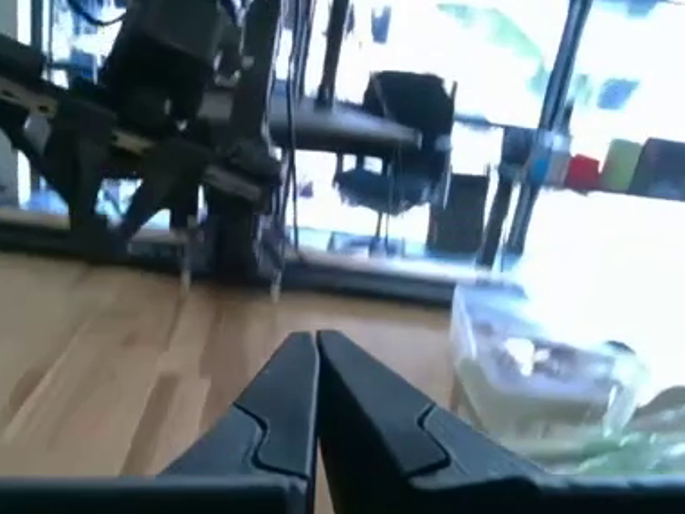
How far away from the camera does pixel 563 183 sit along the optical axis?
2.257 metres

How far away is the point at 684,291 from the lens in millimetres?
3854

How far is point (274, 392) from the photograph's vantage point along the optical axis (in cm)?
7.7

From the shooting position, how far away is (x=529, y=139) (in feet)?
8.200

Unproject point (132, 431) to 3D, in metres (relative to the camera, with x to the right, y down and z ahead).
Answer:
(-0.151, 0.126, 0.408)

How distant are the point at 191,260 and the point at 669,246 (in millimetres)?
3750

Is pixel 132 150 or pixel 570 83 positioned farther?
pixel 570 83

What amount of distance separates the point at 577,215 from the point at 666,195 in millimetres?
1367

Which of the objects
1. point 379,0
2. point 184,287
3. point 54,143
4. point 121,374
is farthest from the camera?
point 379,0

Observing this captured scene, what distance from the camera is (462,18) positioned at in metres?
3.400

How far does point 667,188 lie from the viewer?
240.2 centimetres

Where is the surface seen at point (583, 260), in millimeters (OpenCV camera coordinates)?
(1444, 21, 3778)

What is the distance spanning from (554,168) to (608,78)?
163.5 centimetres

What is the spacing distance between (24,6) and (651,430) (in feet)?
11.981

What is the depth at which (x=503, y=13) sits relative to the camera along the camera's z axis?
11.164 feet

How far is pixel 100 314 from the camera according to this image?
55.9 centimetres

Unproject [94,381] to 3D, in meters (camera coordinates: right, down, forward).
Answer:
(-0.201, 0.101, 0.454)

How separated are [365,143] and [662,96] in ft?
10.005

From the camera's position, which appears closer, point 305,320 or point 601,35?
point 305,320

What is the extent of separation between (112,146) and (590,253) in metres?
3.810

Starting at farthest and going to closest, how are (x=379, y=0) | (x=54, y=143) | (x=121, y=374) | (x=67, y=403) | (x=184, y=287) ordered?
1. (x=379, y=0)
2. (x=184, y=287)
3. (x=121, y=374)
4. (x=67, y=403)
5. (x=54, y=143)

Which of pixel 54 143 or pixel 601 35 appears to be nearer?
pixel 54 143

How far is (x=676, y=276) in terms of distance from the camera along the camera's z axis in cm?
381.9
